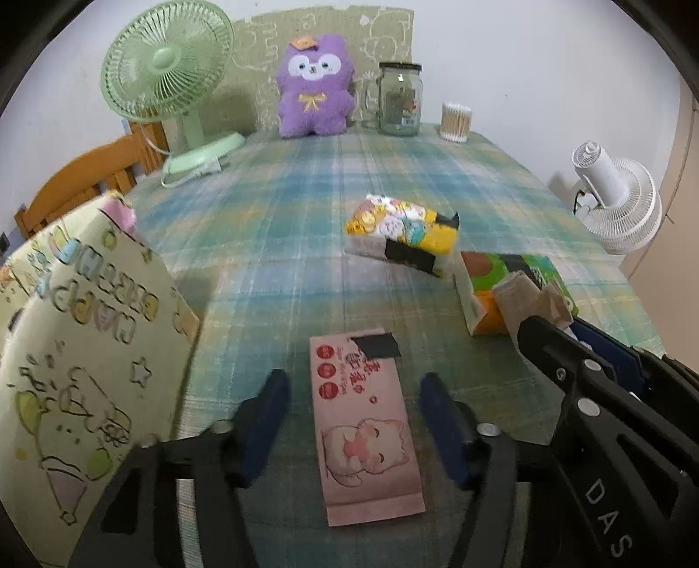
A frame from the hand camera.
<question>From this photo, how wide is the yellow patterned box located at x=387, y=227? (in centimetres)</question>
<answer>7.0 cm</answer>
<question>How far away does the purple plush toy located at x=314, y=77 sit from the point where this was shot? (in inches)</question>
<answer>12.8 in</answer>
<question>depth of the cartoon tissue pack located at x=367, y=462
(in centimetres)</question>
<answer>9.5 cm</answer>
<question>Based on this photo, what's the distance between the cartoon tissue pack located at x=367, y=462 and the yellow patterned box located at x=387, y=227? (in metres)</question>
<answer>0.135 m</answer>
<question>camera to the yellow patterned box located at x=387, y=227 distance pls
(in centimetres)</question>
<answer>16.7 cm</answer>
